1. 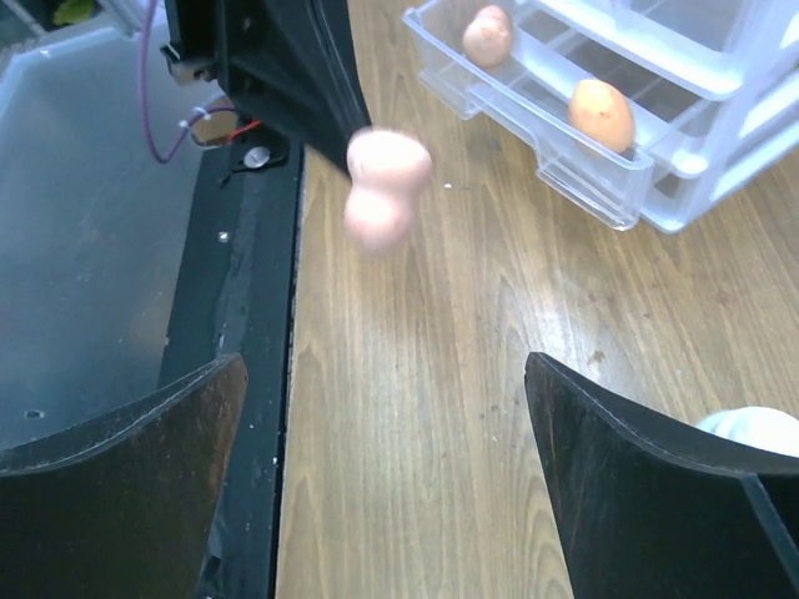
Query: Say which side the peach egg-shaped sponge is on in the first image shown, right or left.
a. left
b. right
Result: b.
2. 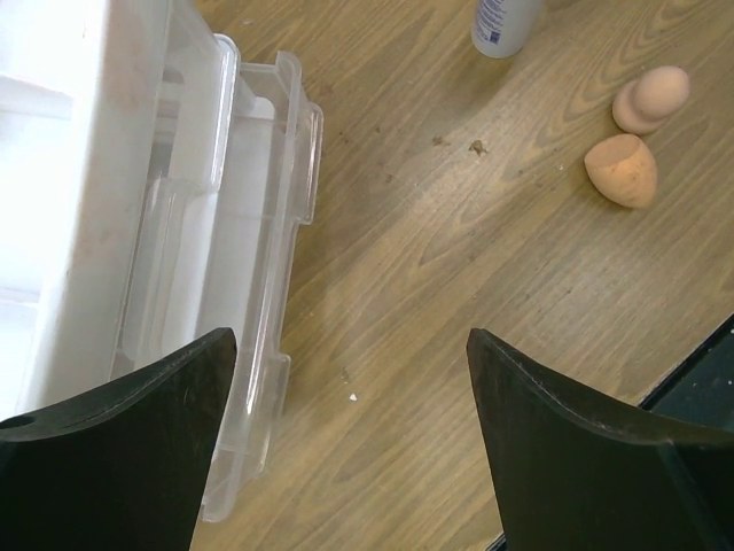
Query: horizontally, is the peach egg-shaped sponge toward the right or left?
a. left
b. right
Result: b.
